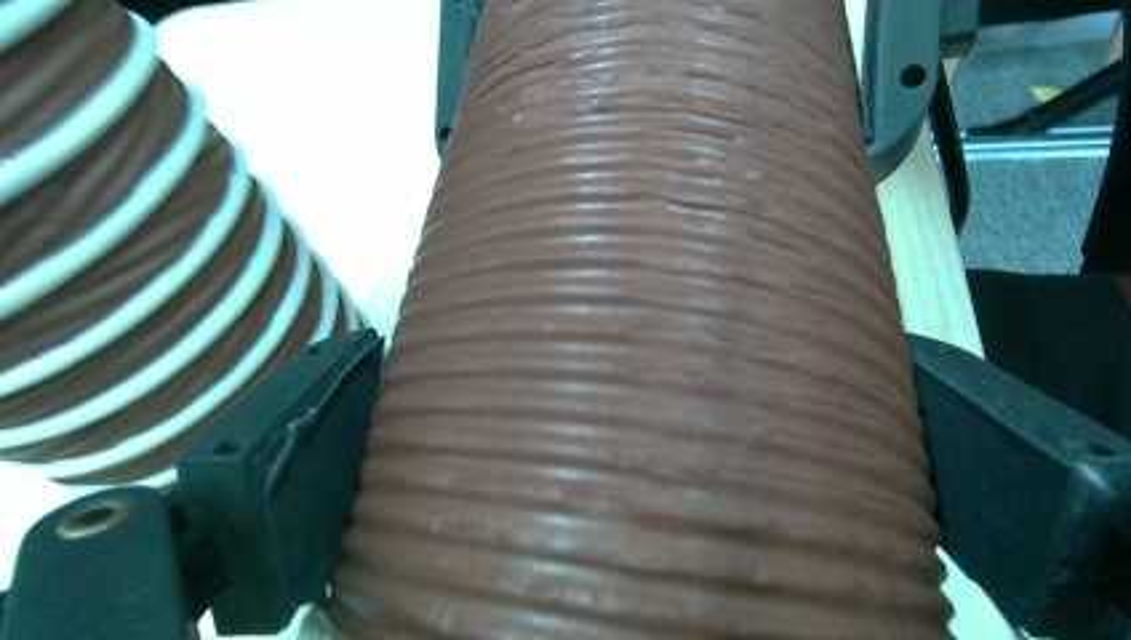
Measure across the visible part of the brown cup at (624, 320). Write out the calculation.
Real size ≈ 6.2 cm
Endpoints: (401, 320), (900, 320)
Size in the image = 900 - 401 = 499 px
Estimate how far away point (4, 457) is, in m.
0.123
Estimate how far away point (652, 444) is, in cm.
5.2
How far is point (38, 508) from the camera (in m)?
0.210
